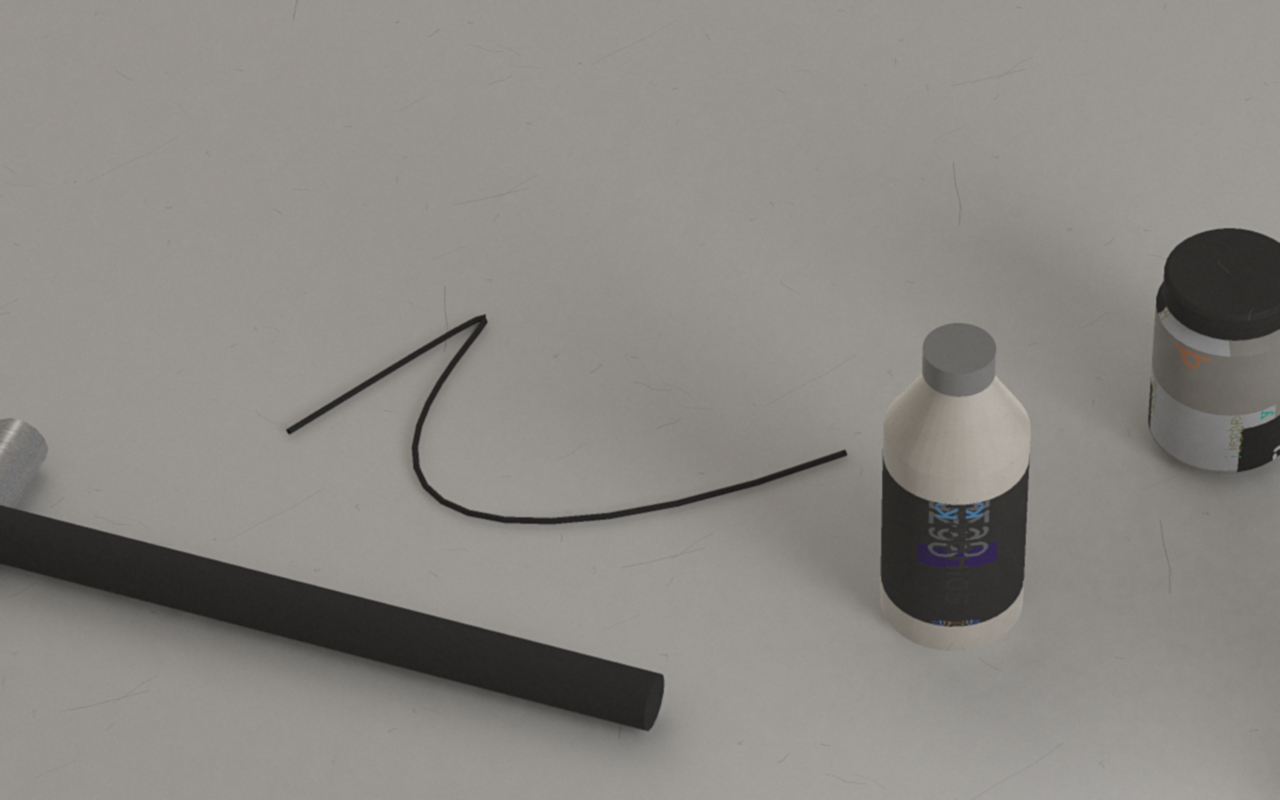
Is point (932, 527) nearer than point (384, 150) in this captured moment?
Yes

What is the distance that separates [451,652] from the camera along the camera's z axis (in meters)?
2.14

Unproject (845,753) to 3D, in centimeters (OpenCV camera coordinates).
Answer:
(8.5, 14.6, 212.7)

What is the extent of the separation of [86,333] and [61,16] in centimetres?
22.5

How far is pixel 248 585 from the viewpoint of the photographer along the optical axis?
216.9 centimetres

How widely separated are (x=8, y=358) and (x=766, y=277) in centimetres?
34.5

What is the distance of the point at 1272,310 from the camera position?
2175mm

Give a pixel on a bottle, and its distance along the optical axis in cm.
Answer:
[954, 497], 210.4 cm

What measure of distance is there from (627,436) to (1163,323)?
0.24 metres

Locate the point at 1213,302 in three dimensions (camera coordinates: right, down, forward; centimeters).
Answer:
(24.3, -4.1, 217.9)

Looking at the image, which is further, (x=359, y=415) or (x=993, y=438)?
(x=359, y=415)

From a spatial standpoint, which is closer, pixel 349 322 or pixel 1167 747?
pixel 1167 747

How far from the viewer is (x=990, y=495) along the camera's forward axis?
82.94 inches

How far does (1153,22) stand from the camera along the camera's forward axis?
246.0cm

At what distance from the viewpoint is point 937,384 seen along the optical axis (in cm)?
208.5

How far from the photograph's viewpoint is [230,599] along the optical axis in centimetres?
216.9

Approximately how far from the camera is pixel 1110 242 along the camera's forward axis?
2349mm

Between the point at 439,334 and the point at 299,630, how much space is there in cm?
20.4
